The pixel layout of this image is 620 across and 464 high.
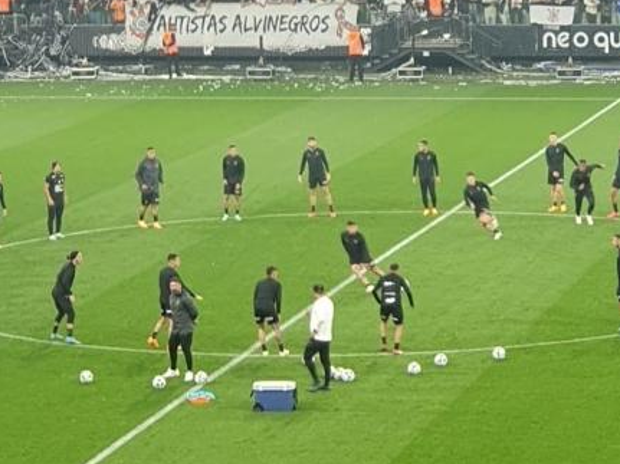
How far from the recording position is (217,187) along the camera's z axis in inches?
2201

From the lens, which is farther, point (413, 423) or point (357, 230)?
point (357, 230)

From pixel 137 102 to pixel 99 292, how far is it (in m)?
31.4

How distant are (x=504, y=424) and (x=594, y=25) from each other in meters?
47.9

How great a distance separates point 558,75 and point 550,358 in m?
42.5

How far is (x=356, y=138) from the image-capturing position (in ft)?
209

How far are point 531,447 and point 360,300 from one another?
10996mm

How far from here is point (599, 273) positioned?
43.8 metres

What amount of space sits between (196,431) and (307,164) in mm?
22728

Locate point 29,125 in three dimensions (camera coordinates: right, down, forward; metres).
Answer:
(-8.65, -3.28, 68.85)

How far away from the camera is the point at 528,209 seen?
51.5 metres

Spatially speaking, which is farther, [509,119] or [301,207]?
[509,119]

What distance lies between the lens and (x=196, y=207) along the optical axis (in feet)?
174

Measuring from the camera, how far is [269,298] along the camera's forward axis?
37002mm

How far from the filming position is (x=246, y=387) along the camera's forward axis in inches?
1399

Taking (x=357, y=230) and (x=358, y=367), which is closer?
(x=358, y=367)

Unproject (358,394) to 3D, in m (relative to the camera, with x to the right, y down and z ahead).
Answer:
(0.76, 2.54, 34.86)

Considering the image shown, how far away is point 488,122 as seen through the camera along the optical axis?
66.7 m

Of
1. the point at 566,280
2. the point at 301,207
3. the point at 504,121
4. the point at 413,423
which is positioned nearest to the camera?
the point at 413,423

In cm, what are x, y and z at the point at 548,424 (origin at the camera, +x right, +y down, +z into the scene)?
(350, 282, 3261)

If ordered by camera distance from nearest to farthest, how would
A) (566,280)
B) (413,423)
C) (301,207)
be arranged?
(413,423) → (566,280) → (301,207)

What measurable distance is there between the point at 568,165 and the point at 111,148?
13.7m

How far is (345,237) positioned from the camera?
42902 mm
